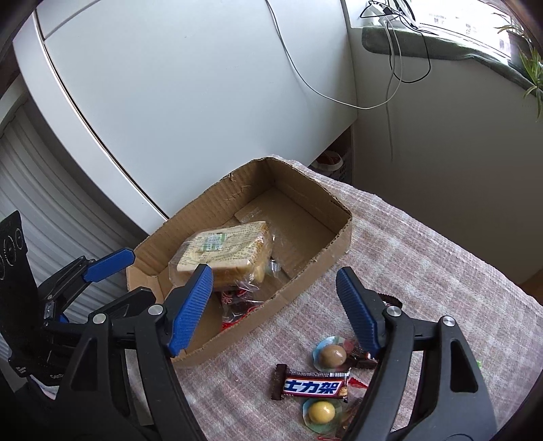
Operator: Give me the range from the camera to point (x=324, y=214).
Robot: 24.9 centimeters
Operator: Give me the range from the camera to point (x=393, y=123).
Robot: 50.7 centimeters
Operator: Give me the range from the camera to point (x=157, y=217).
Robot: 29.2 centimeters
